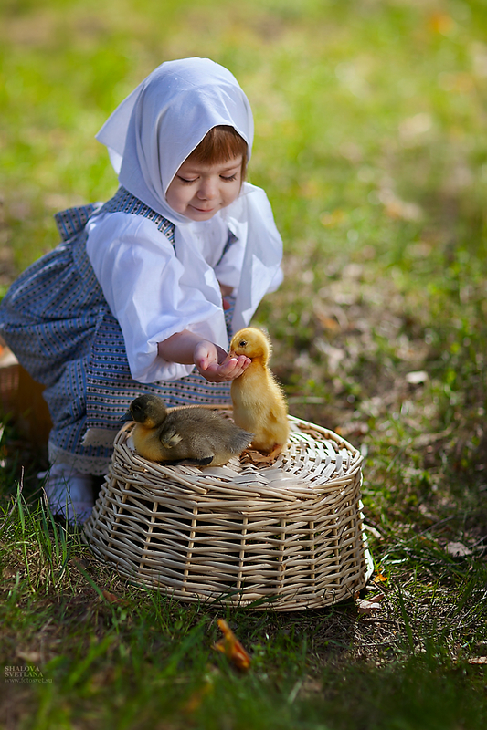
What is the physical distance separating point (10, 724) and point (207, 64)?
241 cm

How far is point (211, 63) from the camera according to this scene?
2.86 metres

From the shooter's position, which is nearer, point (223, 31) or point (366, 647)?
point (366, 647)

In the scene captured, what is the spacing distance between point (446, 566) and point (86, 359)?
1729mm

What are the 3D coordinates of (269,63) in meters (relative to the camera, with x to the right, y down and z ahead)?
(0.29, -3.36, 7.81)

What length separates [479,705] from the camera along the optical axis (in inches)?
77.3

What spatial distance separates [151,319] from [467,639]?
165 cm

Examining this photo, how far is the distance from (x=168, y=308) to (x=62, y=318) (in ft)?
2.00

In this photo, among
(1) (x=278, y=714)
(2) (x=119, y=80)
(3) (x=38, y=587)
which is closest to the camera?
(1) (x=278, y=714)

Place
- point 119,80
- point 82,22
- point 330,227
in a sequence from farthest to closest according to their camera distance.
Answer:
1. point 82,22
2. point 119,80
3. point 330,227

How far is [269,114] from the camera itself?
674 centimetres

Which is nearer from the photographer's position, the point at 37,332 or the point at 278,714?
the point at 278,714

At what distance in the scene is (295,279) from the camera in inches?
186

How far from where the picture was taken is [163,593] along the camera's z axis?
7.61 feet

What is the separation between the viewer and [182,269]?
9.31 ft

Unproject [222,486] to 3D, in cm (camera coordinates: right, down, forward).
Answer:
(-7, 40, 227)

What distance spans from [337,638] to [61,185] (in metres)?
4.01

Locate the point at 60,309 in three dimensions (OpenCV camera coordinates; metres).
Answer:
(-0.81, -0.24, 3.10)

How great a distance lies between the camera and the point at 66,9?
8836 mm

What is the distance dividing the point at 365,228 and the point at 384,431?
2141mm

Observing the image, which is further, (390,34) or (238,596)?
(390,34)

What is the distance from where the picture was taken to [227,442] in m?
2.47

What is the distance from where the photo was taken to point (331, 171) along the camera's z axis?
6195 millimetres
